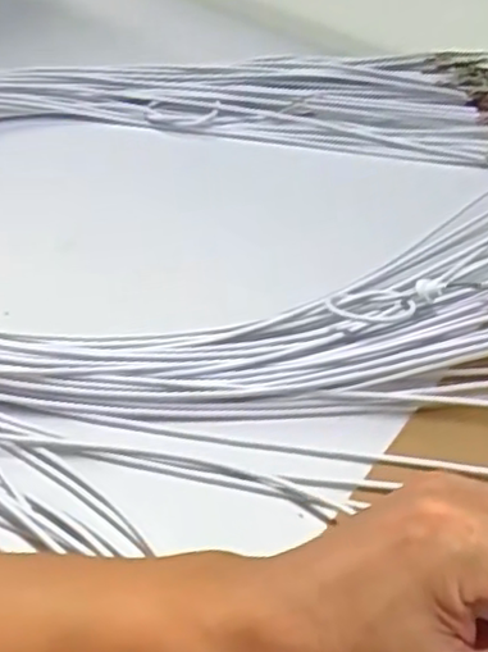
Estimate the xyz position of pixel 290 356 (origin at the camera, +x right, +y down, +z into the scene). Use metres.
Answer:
(0.026, 0.017, 0.457)

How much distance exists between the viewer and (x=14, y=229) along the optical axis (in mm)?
696

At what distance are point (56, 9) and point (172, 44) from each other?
0.12 metres

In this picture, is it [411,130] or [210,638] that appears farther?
[411,130]

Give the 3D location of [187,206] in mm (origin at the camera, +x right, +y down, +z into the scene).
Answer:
(-45, -97, 694)

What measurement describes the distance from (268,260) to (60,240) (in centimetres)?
17.0

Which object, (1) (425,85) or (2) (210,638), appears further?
(1) (425,85)

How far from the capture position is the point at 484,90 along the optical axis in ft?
2.17

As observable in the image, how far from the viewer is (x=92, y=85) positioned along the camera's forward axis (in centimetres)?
67.7

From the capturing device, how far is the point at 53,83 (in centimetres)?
67.8

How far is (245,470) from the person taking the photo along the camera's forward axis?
0.42 meters

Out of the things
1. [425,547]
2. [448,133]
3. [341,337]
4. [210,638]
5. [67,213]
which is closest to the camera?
[425,547]

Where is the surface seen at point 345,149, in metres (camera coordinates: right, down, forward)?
(0.079, -0.136, 0.650)

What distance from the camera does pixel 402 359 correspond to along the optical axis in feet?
1.47

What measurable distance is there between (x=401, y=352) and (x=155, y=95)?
13.29 inches

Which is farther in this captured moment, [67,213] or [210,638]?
[67,213]

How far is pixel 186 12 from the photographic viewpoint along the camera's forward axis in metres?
0.91

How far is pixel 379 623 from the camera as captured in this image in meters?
0.23

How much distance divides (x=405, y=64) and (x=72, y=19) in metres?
0.39

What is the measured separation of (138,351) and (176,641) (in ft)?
0.71

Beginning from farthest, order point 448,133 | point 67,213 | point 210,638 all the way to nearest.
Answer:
point 67,213 → point 448,133 → point 210,638

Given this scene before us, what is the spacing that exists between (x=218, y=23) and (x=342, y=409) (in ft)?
1.92

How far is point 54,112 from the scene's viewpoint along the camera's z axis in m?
0.68
